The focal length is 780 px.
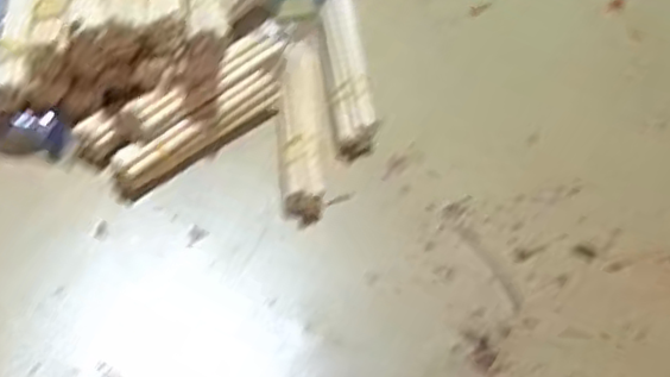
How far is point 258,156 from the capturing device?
421 mm

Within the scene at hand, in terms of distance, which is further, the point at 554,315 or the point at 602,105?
the point at 602,105

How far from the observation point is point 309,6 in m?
0.49

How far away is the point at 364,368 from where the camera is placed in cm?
36.4

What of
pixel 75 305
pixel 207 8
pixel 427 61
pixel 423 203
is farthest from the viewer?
pixel 427 61

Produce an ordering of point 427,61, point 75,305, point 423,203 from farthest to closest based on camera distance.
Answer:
point 427,61, point 423,203, point 75,305

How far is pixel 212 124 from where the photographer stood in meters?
0.41

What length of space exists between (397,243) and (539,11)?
20.2 centimetres

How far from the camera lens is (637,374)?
0.39 meters

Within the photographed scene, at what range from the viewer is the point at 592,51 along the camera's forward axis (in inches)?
20.30

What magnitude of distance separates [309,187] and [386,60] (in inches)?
4.54

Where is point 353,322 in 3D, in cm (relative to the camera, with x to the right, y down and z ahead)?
(0.8, 6.4, 37.8)

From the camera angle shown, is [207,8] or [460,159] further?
[460,159]

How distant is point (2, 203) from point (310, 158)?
0.16 m

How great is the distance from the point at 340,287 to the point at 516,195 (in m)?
0.11

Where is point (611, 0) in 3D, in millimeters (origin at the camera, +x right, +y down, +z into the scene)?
(167, -116, 542)

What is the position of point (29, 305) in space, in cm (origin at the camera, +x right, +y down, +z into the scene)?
(-14.4, 5.5, 34.8)

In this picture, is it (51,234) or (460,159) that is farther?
(460,159)

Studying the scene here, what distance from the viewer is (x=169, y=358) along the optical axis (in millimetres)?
346

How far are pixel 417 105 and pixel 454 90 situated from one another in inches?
1.07

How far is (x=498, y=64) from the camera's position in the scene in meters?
0.50

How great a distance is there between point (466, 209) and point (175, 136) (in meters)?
0.16

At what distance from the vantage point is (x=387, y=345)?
14.76 inches
